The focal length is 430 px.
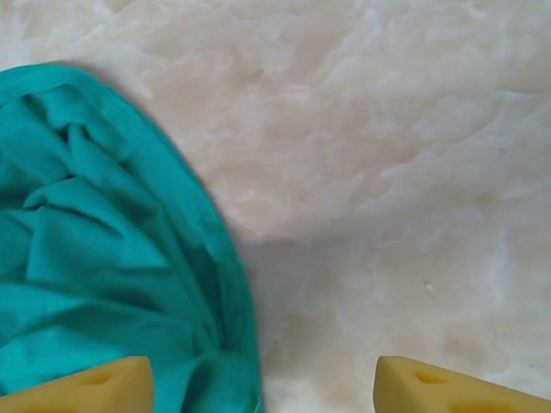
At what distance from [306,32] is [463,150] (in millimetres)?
134

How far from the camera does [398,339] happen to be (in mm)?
237

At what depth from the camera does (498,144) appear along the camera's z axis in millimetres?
252

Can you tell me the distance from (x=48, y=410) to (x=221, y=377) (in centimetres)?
14.3

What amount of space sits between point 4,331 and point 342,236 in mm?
185

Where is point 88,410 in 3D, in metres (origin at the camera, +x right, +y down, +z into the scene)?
(-0.030, 0.032, 0.066)

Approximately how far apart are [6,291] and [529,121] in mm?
301

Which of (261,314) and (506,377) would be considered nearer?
(506,377)

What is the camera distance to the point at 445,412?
0.223 feet

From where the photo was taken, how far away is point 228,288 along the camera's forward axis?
0.825ft

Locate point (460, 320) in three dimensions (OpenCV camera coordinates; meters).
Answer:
(0.099, 0.061, 0.232)

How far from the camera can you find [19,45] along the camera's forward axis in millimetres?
366

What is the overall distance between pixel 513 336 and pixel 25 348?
238mm

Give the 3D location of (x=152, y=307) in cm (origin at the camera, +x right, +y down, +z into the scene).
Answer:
(-6.5, 5.4, 22.6)

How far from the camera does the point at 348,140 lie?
27.4 centimetres

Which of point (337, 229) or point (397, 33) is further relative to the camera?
point (397, 33)

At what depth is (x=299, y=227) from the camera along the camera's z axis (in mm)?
266

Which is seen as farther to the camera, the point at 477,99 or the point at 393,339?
the point at 477,99

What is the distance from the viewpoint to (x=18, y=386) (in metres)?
0.184

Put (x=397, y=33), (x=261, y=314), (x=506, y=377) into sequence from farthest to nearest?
(x=397, y=33) > (x=261, y=314) > (x=506, y=377)

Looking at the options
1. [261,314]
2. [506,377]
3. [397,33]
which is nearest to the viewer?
[506,377]

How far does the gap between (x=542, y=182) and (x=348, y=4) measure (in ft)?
0.556

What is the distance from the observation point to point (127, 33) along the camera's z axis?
0.340 metres
